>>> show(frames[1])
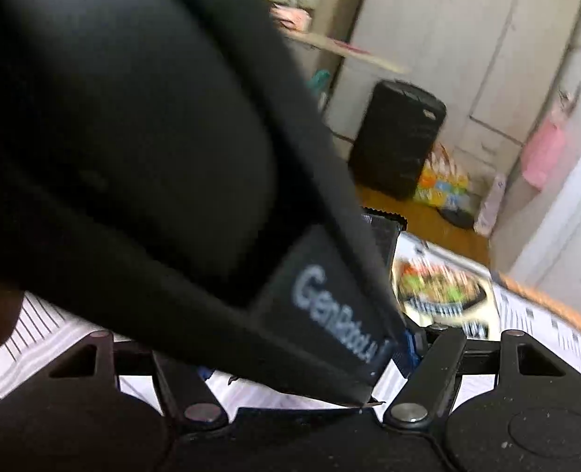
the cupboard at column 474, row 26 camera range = 129 cm
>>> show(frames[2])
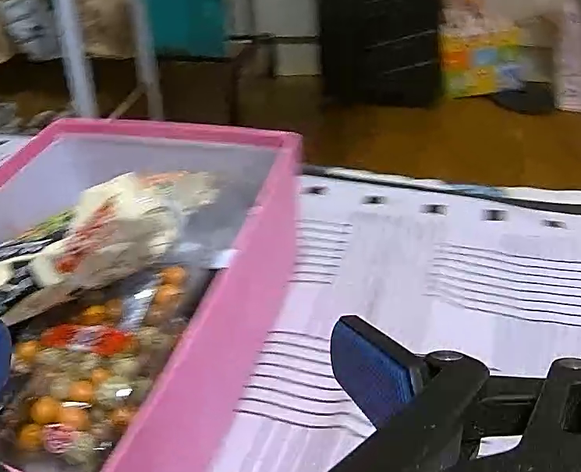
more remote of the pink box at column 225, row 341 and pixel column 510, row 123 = pixel column 510, row 123
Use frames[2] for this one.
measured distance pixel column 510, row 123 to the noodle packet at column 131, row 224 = 146 cm
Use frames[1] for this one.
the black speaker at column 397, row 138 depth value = 153 cm
